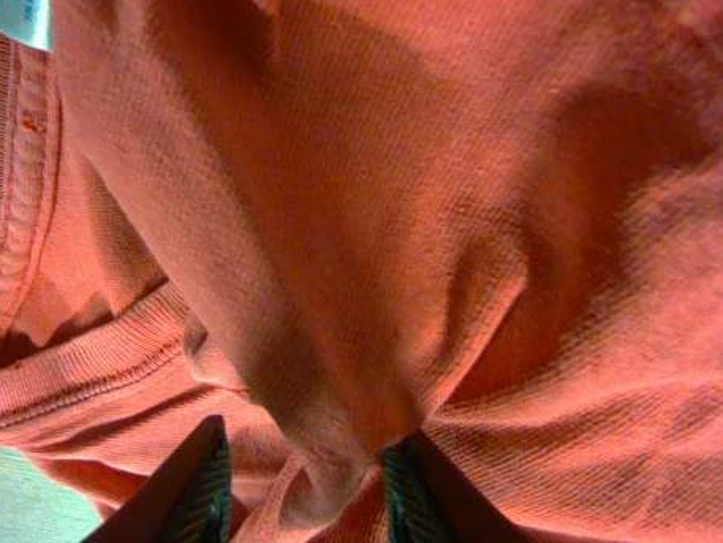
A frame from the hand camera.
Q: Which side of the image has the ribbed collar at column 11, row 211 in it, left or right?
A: left
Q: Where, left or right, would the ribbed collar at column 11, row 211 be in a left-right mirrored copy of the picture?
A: right
